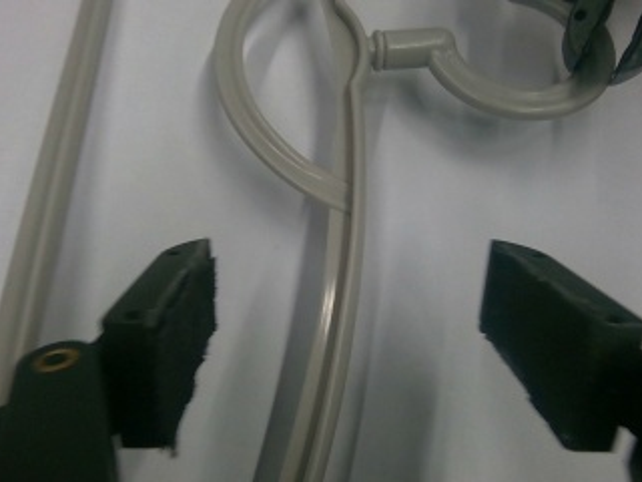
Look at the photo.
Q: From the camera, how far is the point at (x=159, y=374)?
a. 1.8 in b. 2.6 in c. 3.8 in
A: b
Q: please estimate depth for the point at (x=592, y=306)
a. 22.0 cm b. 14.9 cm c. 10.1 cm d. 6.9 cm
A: d
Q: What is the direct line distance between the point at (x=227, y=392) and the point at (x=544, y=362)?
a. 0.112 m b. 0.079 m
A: b
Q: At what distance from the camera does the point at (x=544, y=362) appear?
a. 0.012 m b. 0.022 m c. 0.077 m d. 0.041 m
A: c
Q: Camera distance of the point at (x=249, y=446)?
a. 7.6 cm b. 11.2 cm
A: b
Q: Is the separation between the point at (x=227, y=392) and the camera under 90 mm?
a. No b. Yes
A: a
